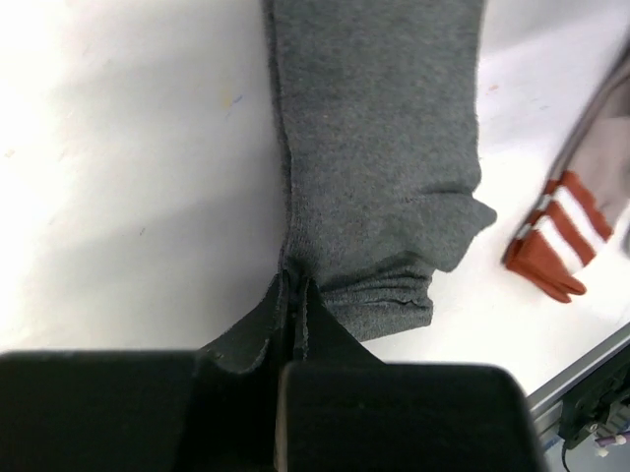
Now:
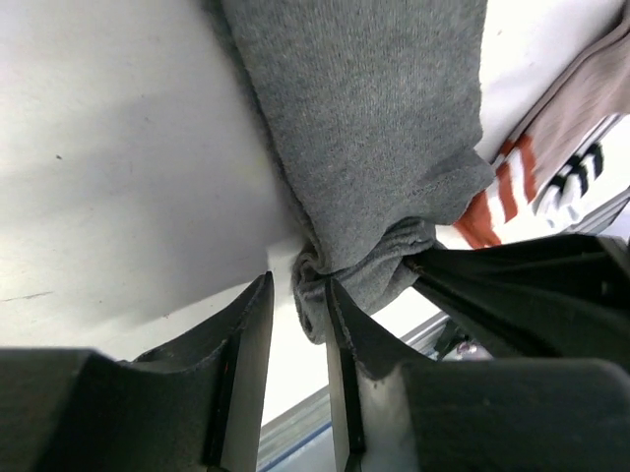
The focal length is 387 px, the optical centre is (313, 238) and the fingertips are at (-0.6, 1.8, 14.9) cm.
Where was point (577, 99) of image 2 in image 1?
[618, 129]
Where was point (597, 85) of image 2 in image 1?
out of view
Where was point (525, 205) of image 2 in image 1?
[601, 244]
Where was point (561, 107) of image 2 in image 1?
[601, 137]
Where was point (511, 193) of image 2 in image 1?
[576, 232]
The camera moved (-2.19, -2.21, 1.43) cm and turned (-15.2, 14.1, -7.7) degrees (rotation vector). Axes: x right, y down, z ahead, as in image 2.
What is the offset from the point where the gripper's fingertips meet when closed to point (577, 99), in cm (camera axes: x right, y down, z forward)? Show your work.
In image 1: (618, 129)
Lens distortion: small
With the camera's turn undone = (618, 129) rotated by (15.2, -14.1, 7.7) degrees = (523, 69)
Parallax in x = 523 - 577 = -54 px
Pixels from centre = 523 - 313 = 210 px
Depth = (focal length * move right - pixels from centre * move ahead) / parallax = (387 * (-2.19) - 210 * 1.43) / (-54) = (-847.53 - 300.3) / (-54) = -1147.83 / (-54) = 21.3 cm
Right of the camera ≈ 14.8 cm
Down from the camera ≈ -7.8 cm
From the fingertips = (right, down, depth) - fingertips = (14.8, -7.8, 21.3) - (-0.6, 1.8, 14.9) = (15.4, -9.6, 6.4) cm
Between the fingers? no
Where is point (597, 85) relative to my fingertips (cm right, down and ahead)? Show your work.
In image 1: out of view, so can't triangulate
Depth by eye ≈ 21.5 cm
Right of the camera ≈ 16.0 cm
Down from the camera ≈ -8.7 cm
From the fingertips = (right, down, depth) - fingertips = (16.0, -8.7, 21.5) - (-0.6, 1.8, 14.9) = (16.6, -10.5, 6.6) cm
Between the fingers? no
